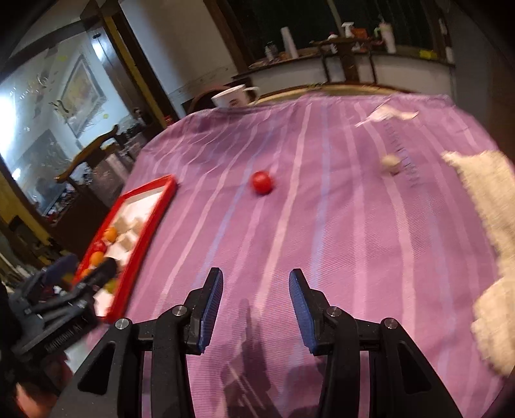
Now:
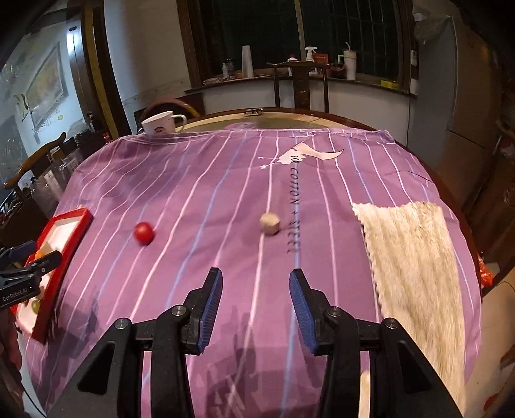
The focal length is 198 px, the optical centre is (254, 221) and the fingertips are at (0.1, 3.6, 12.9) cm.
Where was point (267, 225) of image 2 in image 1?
[390, 165]
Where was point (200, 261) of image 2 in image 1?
[338, 200]
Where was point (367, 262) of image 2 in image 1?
[467, 196]
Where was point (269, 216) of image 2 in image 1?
[391, 158]
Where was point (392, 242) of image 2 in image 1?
[481, 181]
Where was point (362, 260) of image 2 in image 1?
[465, 194]
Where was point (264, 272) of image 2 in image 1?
[401, 202]
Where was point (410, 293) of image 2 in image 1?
[503, 219]
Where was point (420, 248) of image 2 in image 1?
[500, 186]
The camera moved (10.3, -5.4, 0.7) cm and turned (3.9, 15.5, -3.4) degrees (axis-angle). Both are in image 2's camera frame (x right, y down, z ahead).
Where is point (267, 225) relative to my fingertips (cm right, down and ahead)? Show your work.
In image 1: (390, 165)
Lens distortion: too large to triangulate
Depth ≈ 23.9 cm
Right of the camera = (x - centre x) * depth / focal length = (267 - 254) * 23.9 / 198 = 1.6 cm
Down from the camera = (y - centre y) * depth / focal length = (225 - 221) * 23.9 / 198 = 0.5 cm
Offset = (right, down, depth) - fingertips = (1.6, 0.5, 23.9) - (0.1, 3.6, 12.9) = (1.5, -3.1, 11.0) cm
Would the fingertips close on that exact spot? no
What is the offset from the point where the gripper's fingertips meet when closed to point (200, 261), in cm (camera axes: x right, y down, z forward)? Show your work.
In image 1: (338, 200)
Lens distortion: too large to triangulate
Depth ≈ 22.9 cm
Right of the camera ≈ -6.5 cm
Down from the camera ≈ 4.8 cm
Offset = (right, down, depth) - fingertips = (-6.5, 4.8, 22.9) - (0.1, 3.6, 12.9) = (-6.6, 1.2, 10.0) cm
Would the fingertips close on that exact spot? no
